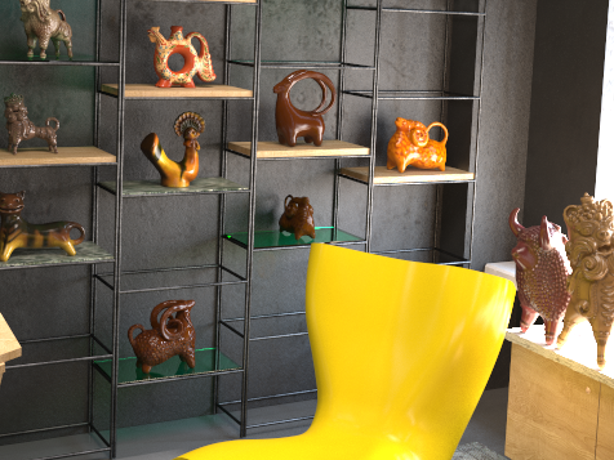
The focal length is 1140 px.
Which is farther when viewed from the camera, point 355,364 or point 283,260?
point 283,260

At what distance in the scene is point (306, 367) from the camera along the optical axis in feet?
15.5

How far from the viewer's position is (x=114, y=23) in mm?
4060

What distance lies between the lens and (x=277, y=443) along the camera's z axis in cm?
326

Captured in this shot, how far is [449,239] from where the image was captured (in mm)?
4841

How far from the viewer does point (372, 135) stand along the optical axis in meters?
4.33

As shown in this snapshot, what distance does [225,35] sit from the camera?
4266 mm

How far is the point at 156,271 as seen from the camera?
14.2 ft

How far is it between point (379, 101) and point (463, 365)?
64.4 inches

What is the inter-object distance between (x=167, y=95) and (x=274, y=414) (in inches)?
55.3

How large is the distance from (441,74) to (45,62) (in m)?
1.76

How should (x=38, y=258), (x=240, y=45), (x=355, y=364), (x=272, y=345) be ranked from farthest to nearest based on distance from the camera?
1. (x=272, y=345)
2. (x=240, y=45)
3. (x=38, y=258)
4. (x=355, y=364)

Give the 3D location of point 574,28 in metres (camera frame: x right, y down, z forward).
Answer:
(1.07, -0.80, 4.48)

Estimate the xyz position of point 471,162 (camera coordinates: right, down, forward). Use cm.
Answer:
(68, -28, 468)

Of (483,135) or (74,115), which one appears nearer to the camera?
(74,115)

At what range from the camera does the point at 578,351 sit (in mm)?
3747

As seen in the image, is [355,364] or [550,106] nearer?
[355,364]

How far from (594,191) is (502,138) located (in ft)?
1.57

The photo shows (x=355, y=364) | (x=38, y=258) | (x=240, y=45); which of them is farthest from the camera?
(x=240, y=45)

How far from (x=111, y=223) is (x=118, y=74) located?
0.55 metres

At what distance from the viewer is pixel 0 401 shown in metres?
4.16

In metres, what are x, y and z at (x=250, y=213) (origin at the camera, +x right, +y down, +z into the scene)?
(-0.20, -0.06, 4.16)

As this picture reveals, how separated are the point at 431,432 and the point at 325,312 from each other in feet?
1.55
